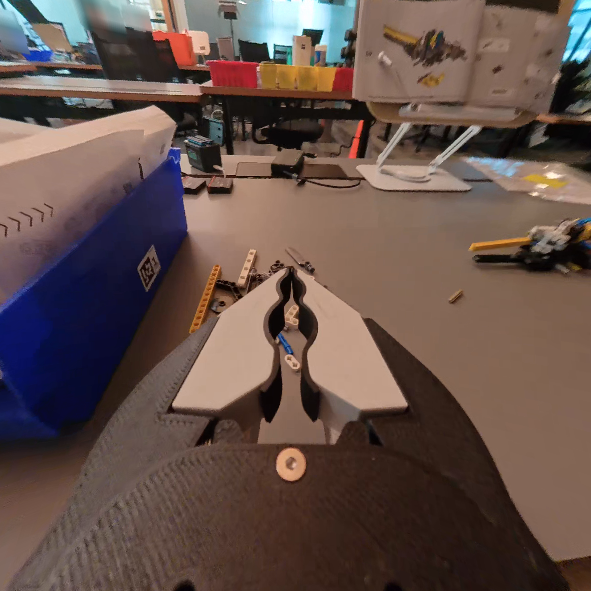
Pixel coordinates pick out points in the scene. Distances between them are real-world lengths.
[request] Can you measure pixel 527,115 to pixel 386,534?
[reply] 68.4cm
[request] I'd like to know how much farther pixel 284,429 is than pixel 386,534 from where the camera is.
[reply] 12.9cm
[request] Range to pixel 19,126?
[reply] 16.0cm
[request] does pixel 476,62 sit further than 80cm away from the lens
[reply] no
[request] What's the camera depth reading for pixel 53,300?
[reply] 12.8cm
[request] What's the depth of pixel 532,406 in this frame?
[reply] 19.1cm
